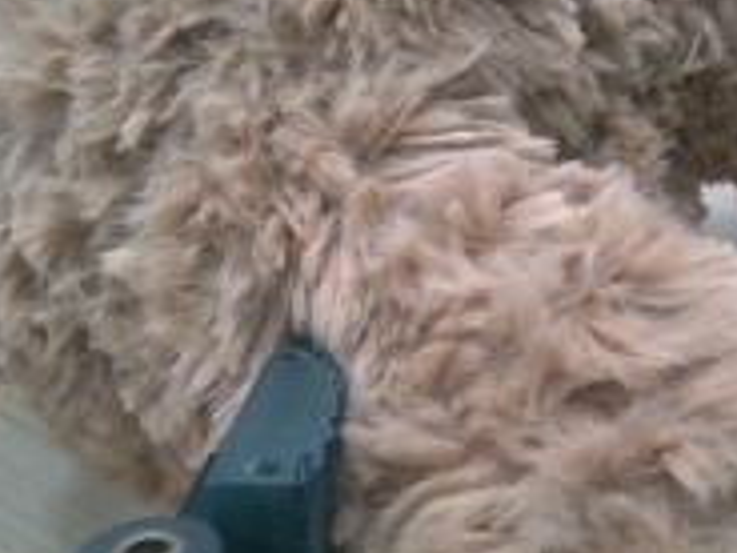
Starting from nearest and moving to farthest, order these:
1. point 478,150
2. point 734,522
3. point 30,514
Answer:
point 734,522
point 478,150
point 30,514

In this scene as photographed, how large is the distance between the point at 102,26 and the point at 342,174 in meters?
0.038

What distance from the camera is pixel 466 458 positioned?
0.075m

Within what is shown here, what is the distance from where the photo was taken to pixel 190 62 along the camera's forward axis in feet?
0.334

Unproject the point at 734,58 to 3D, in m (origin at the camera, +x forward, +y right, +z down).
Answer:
(0.114, 0.049, -0.029)

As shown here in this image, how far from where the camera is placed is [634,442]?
0.237 ft

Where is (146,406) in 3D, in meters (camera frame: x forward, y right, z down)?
(0.099, -0.025, 0.015)

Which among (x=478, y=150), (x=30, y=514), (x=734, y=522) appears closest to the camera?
(x=734, y=522)

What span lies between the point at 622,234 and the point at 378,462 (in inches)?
1.25

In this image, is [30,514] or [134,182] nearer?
[134,182]

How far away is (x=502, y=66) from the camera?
3.91 inches

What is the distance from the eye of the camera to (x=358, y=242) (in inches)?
3.50

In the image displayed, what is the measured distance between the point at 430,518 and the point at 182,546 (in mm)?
20

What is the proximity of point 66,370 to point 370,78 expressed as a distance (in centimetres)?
5.7

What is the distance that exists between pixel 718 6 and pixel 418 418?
0.070 meters

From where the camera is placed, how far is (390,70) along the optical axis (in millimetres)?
97

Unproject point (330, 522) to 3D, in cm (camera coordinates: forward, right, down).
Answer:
(7.6, -0.3, 2.2)

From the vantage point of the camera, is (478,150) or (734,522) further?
(478,150)

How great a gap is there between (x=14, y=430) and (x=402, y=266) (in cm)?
16.4

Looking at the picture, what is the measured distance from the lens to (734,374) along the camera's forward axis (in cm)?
7.4

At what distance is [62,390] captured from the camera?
0.121 m

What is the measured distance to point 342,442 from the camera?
80 millimetres
